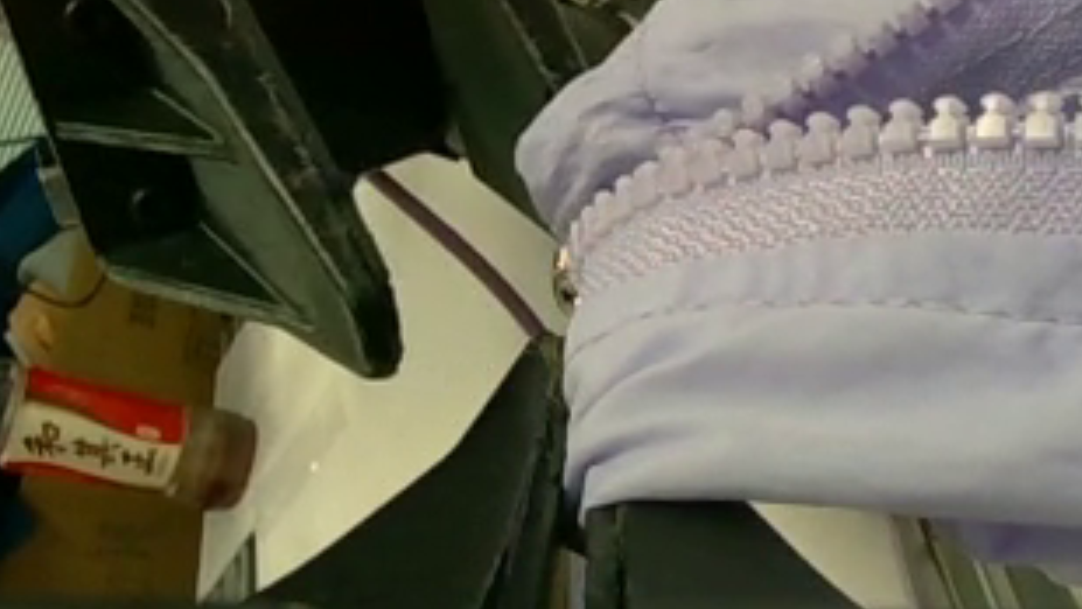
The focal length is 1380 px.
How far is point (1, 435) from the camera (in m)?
0.831
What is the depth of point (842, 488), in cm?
9.9
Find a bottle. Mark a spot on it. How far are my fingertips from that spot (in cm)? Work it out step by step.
Where the fingertips would meet: at (597, 370), depth ≈ 14.9 cm
Bottle: at (5, 414), depth ≈ 83.2 cm
Forward = object depth - fingertip depth = 83.2 - 14.9 = 68.3 cm
Right of the fingertips ≈ -39.1 cm
Down from the fingertips ≈ 10.4 cm
Total distance = sqrt(forward^2 + right^2 + down^2) = sqrt(68.3^2 + (-39.1)^2 + 10.4^2) = 79.4 cm
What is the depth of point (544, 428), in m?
0.113
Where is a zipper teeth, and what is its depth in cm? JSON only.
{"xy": [999, 127], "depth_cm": 10.0}
